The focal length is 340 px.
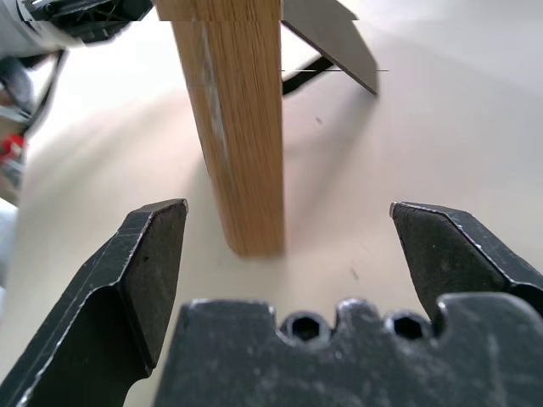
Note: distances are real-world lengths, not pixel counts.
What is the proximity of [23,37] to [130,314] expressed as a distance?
0.935 ft

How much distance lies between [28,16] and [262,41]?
23.2 centimetres

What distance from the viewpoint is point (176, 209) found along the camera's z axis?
0.302 ft

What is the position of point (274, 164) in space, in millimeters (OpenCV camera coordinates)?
(3, -15, 130)

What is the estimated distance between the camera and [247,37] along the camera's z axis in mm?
102

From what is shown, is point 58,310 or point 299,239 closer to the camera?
point 58,310

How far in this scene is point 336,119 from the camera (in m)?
0.205

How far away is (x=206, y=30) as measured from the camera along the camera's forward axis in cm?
10.0

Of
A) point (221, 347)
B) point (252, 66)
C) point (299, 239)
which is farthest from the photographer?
point (299, 239)

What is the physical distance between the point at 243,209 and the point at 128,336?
0.081 m

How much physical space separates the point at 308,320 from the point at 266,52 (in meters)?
0.083

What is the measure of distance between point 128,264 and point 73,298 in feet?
0.034

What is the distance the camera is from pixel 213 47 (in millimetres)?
103

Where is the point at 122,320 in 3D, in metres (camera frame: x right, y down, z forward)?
(-0.026, 0.022, 0.061)

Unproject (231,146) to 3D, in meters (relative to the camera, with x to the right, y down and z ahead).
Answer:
(-0.013, -0.021, 0.124)

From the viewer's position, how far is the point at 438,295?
3.07 inches

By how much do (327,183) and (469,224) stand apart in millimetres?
103

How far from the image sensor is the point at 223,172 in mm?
132

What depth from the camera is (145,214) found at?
7.8cm

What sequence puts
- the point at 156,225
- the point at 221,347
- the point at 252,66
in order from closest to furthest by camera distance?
the point at 221,347
the point at 156,225
the point at 252,66

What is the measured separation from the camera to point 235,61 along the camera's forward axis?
0.106 metres

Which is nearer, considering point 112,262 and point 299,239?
point 112,262
